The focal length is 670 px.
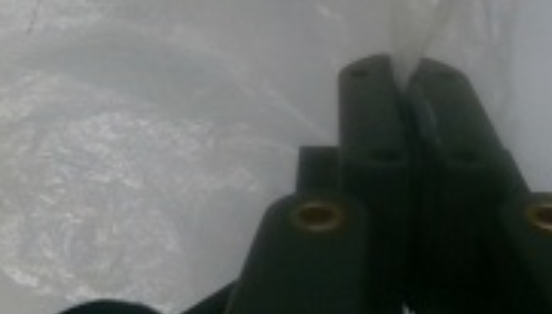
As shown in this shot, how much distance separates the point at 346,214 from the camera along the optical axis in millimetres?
73

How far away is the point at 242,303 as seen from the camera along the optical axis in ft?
0.21

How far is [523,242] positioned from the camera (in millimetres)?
66

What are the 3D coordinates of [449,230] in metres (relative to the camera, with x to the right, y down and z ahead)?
(0.020, 0.009, 0.077)

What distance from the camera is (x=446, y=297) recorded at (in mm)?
79

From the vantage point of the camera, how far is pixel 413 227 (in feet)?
0.27

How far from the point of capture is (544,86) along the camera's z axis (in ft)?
0.49

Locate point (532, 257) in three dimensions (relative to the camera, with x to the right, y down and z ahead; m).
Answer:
(0.025, 0.010, 0.064)

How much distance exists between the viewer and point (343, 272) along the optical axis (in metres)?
0.07

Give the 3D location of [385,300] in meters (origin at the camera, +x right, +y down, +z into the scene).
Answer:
(0.013, 0.017, 0.080)

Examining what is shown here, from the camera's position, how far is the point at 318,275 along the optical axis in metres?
0.07

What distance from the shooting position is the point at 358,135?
0.09 metres
